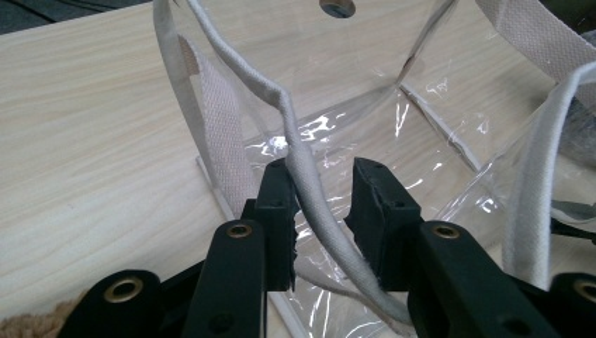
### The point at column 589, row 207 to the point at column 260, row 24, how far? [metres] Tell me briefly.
About 0.380 metres, straight-line.

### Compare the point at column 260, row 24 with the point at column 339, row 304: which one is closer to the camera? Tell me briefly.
The point at column 339, row 304, it seems.

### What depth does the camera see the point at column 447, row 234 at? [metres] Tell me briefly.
About 0.071 metres.

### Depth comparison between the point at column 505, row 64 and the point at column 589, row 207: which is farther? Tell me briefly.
The point at column 505, row 64 is more distant.

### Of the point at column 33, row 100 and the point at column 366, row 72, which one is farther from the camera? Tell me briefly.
The farther one is the point at column 366, row 72.

